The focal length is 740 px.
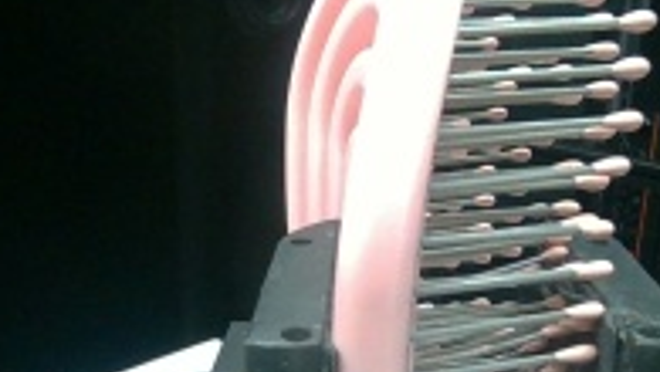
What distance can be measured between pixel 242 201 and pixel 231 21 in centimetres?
34.7

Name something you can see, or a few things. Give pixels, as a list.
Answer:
- bristles (529,167)

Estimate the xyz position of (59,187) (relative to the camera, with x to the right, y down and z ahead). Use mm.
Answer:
(-444, 4, 1249)

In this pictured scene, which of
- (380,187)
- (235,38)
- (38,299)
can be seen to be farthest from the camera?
(235,38)

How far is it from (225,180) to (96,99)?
29.9cm

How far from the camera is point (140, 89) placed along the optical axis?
131.1 cm

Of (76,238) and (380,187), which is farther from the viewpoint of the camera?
(76,238)

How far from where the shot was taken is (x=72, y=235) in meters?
1.281

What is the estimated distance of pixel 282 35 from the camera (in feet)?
4.850

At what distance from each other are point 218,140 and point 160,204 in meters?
0.164

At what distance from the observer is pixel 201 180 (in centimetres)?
142.5

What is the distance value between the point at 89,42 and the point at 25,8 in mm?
109

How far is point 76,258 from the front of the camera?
1292mm

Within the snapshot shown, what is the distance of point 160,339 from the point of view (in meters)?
1.434

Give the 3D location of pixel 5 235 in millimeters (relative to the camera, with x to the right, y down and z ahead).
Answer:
(-515, 80, 1206)

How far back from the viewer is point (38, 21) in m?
1.176

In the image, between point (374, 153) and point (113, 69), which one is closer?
point (374, 153)

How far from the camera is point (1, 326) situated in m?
1.231
